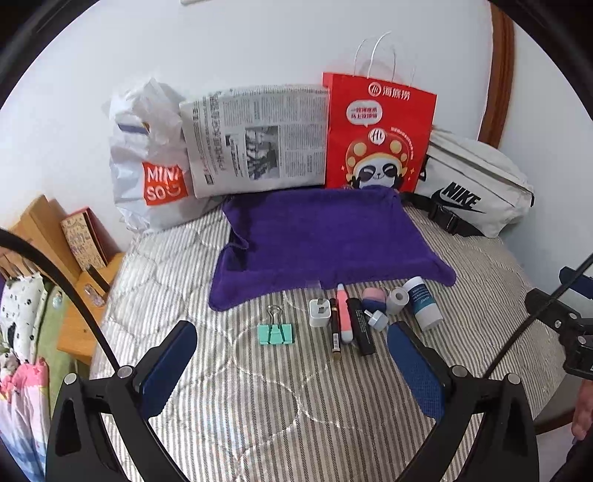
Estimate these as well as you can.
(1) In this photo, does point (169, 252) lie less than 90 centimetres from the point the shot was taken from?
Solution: Yes
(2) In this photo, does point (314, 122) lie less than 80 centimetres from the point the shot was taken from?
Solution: Yes
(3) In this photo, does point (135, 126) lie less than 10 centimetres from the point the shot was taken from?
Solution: No
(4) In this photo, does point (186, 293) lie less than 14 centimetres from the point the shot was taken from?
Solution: No
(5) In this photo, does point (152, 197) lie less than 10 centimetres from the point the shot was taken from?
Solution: No
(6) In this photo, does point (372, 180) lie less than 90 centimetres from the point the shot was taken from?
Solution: Yes
